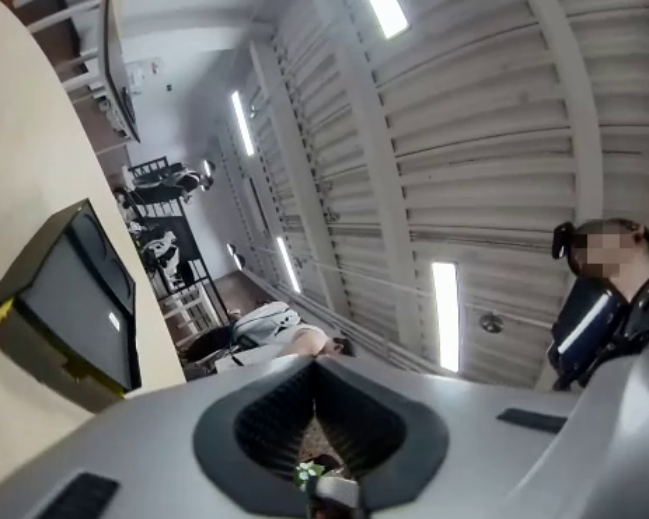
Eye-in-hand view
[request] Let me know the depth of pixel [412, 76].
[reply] 139.8 cm
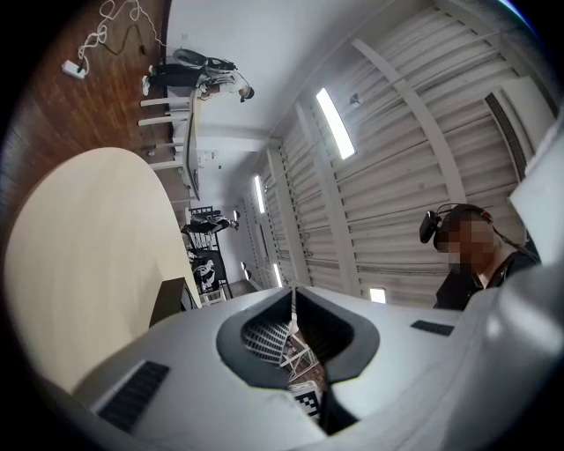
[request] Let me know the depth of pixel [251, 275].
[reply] 465.8 cm
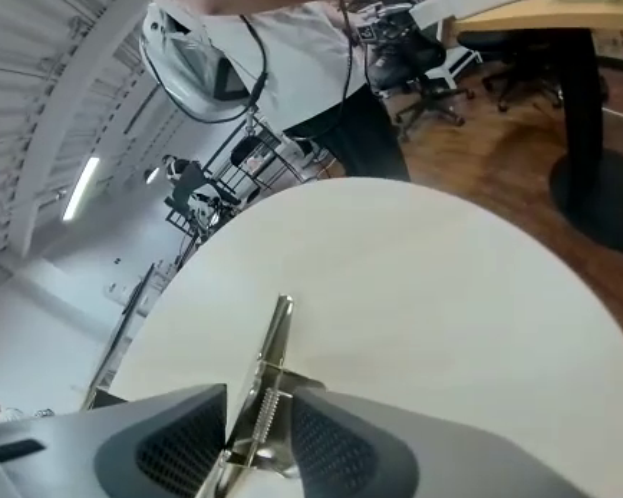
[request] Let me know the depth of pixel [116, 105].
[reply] 241.8 cm
